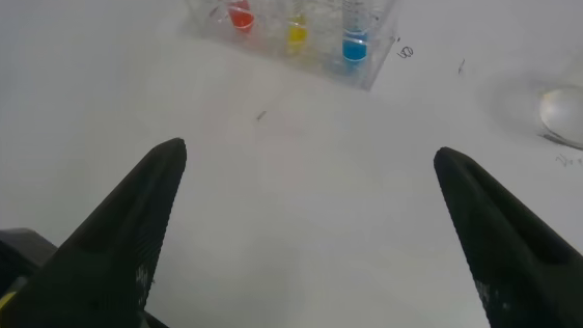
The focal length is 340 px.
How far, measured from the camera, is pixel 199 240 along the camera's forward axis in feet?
1.10

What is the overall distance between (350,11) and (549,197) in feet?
0.82

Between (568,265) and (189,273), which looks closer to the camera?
(568,265)

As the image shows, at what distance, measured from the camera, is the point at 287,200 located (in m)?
0.34

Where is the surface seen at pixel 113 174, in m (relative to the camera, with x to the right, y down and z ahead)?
(-0.206, 0.013, 0.382)

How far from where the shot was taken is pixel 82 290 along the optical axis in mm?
63

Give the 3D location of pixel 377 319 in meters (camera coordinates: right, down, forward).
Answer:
(0.073, 0.133, 0.287)

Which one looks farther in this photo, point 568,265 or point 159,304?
point 159,304

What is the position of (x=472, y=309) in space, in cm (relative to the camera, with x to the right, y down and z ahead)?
(15.1, 12.1, 28.1)

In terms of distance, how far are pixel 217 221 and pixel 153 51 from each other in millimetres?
268

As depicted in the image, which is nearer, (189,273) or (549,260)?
(549,260)

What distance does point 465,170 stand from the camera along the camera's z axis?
0.332ft

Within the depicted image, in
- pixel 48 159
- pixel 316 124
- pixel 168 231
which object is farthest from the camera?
pixel 48 159

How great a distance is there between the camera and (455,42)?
39.6 centimetres

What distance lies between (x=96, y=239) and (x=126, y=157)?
35.1cm

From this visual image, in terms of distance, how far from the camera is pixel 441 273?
29.6 cm

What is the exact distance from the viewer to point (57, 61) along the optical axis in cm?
47.4

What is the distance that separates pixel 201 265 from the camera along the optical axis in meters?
0.33

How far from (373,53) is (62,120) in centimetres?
39.7

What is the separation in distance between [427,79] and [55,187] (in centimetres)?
44.7

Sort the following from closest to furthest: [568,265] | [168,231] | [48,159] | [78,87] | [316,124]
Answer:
[568,265]
[168,231]
[316,124]
[48,159]
[78,87]

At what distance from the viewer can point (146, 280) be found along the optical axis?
0.09 m

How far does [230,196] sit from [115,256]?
0.28 meters
